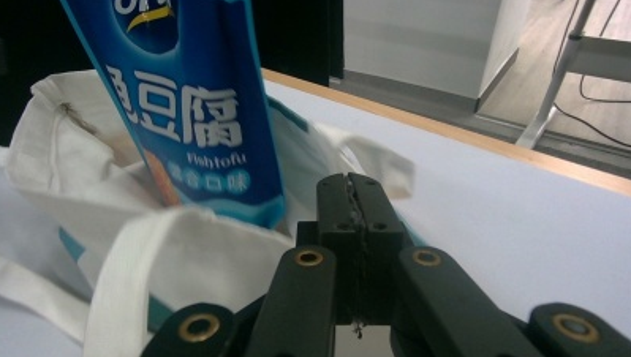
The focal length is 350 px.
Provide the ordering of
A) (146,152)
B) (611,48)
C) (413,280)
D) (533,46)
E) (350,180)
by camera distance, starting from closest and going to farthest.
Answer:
(413,280), (350,180), (146,152), (611,48), (533,46)

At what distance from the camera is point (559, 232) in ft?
0.961

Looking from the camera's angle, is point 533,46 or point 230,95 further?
point 533,46

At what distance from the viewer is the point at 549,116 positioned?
1.576 metres

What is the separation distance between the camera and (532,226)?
30.1cm

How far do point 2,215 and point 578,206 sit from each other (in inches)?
22.34

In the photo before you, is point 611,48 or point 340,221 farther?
point 611,48

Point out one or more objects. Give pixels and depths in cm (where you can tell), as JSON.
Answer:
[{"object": "white handle", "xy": [113, 285]}, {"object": "blue pouch", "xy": [187, 95], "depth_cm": 18.8}]

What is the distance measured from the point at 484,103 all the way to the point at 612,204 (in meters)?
1.585

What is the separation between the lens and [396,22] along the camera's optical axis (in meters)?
1.625

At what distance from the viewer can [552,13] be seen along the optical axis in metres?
2.706

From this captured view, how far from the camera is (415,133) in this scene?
42.4cm

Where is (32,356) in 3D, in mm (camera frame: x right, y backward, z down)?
(-198, -239, 125)

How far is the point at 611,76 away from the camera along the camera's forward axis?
132.1cm

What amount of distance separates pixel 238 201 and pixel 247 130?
5.2 centimetres

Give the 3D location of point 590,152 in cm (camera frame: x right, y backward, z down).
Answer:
(113.7, -140.5, -10.8)

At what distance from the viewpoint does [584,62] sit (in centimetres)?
133.9

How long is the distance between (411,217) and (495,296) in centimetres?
9.4
